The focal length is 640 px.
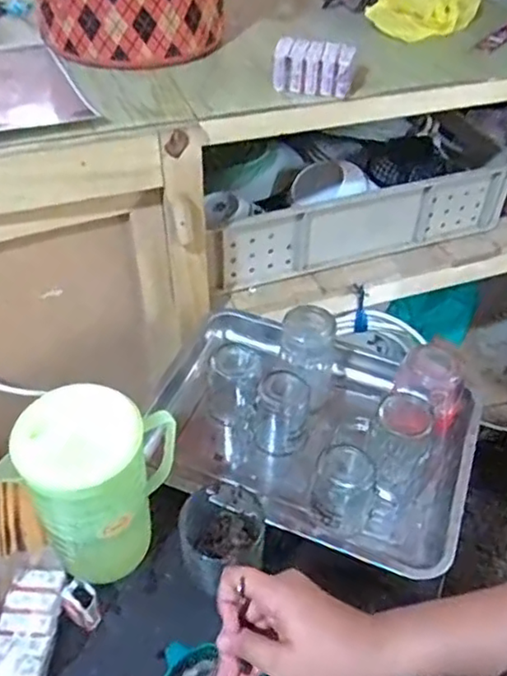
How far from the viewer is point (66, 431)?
564mm

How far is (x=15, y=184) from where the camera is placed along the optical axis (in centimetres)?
74.0

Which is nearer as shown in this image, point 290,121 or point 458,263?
point 290,121

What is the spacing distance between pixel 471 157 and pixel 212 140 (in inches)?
24.76

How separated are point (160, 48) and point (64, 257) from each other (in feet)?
1.02

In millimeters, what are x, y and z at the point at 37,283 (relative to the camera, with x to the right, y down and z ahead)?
(-304, -77, 899)

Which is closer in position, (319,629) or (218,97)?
(319,629)

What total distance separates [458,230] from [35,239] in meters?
0.71

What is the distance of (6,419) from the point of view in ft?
3.30

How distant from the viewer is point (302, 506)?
72.3cm

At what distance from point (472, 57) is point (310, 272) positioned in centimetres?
41.5

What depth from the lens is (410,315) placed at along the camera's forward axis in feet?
5.67

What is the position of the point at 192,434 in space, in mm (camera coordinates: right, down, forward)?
(-78, 123, 822)

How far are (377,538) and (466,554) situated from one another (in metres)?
0.86

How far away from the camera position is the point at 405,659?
432 millimetres

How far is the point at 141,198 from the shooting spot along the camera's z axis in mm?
814

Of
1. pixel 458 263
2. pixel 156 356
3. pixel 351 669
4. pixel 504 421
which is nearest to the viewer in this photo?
pixel 351 669

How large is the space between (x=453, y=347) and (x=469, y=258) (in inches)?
18.65

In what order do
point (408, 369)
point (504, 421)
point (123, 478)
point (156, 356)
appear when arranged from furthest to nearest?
point (504, 421) → point (156, 356) → point (408, 369) → point (123, 478)

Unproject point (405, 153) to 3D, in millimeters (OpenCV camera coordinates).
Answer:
(284, -344, 1172)

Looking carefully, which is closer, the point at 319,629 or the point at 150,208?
the point at 319,629

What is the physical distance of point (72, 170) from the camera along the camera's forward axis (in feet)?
2.45

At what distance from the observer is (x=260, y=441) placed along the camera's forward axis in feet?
2.55
